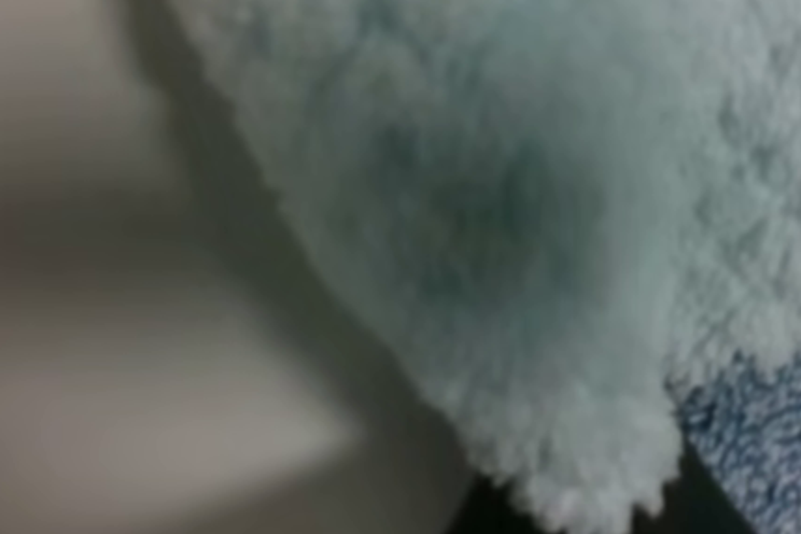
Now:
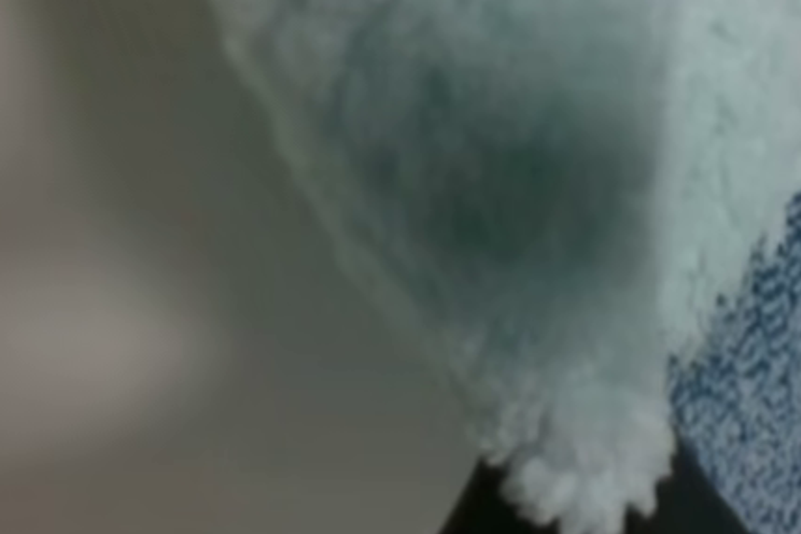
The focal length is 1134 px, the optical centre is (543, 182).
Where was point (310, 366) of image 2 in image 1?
out of view
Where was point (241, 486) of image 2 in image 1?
out of view
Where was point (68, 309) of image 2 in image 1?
out of view
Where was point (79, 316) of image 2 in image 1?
out of view
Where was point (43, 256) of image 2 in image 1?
out of view
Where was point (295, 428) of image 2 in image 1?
out of view
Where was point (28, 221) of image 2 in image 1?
out of view
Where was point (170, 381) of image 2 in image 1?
out of view
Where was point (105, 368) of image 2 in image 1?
out of view
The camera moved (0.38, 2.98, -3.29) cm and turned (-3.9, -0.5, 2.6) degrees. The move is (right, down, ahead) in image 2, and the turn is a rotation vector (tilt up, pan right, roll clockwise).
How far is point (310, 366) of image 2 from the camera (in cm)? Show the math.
In image 1: out of view, so can't triangulate
Depth: about 16.0 cm
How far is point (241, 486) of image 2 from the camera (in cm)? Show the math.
In image 1: out of view, so can't triangulate
Depth: about 16.9 cm
